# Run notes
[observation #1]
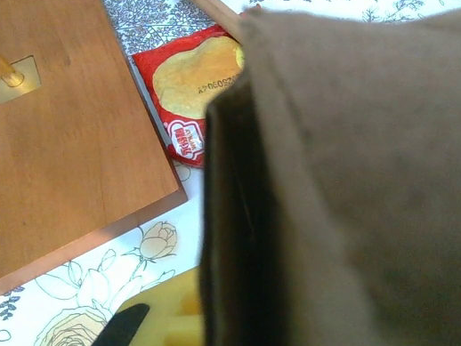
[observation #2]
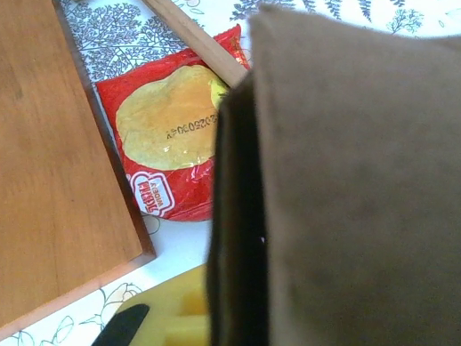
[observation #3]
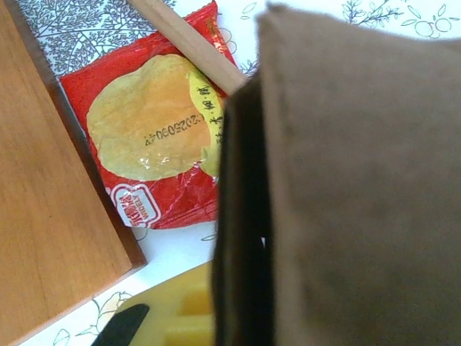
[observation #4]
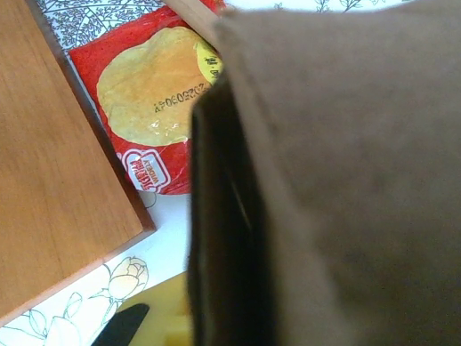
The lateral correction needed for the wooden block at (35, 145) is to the left.
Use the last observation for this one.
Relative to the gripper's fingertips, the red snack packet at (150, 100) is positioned 48 mm left, 22 mm up and 68 mm forward.
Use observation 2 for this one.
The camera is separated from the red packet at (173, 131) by 153 mm.
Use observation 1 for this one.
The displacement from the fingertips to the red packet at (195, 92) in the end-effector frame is 35 mm left, 16 mm up and 96 mm forward.
